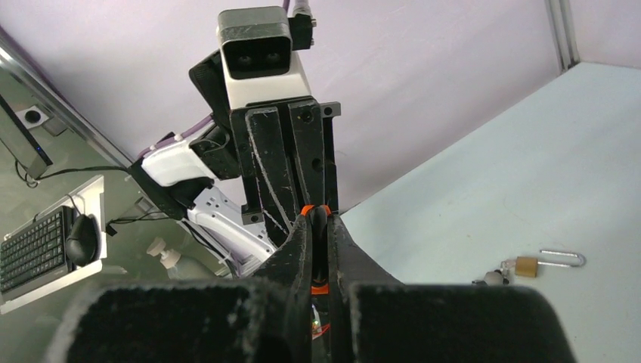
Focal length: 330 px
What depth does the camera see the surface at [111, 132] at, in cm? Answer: roughly 71.1 centimetres
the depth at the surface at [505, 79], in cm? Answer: roughly 82.0 centimetres
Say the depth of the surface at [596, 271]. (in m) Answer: roughly 0.427 metres
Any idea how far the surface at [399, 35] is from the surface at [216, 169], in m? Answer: roughly 0.560 metres
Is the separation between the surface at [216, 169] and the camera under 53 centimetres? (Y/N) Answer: Y
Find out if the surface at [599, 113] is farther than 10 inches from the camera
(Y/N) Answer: Y
